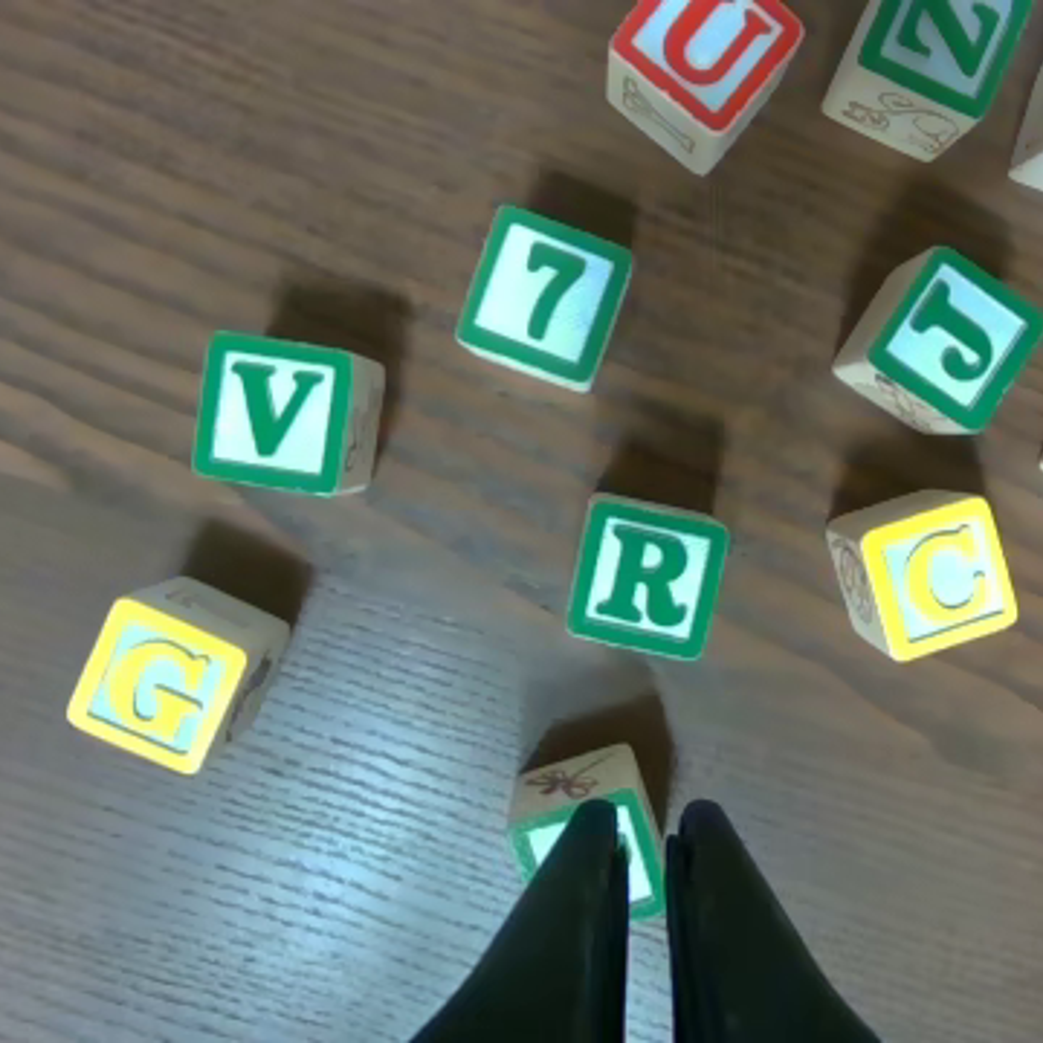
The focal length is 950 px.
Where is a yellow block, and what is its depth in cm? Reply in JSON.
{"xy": [943, 595], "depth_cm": 20.2}
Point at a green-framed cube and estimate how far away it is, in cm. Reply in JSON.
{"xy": [537, 320], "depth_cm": 19.3}
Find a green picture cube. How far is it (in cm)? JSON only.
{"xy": [288, 430], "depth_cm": 19.2}
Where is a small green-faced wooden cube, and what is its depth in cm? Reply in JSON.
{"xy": [595, 777], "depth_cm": 21.5}
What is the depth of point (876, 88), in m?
0.200
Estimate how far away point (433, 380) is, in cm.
22.3
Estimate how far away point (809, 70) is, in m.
0.221
